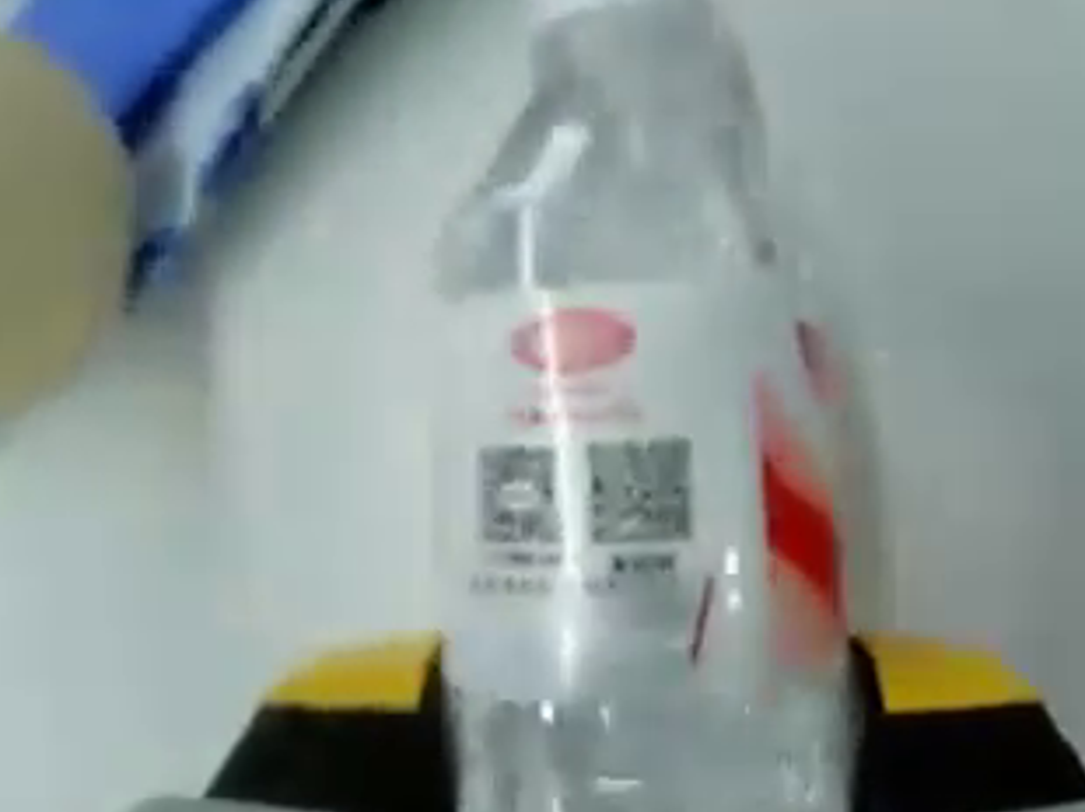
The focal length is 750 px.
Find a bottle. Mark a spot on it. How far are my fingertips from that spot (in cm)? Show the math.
Where the fingertips would meet: pixel (624, 621), depth: about 12.4 cm
Bottle: pixel (635, 488), depth: about 7.9 cm
Ahead = object depth - fingertip depth = 7.9 - 12.4 = -4.5 cm
Right of the fingertips: about 0.2 cm
Down from the fingertips: about -3.4 cm
Total distance = sqrt(ahead^2 + right^2 + down^2) = sqrt((-4.5)^2 + 0.2^2 + (-3.4)^2) = 5.6 cm
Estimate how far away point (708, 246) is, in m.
0.09
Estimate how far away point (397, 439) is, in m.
0.14
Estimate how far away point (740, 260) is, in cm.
8.6
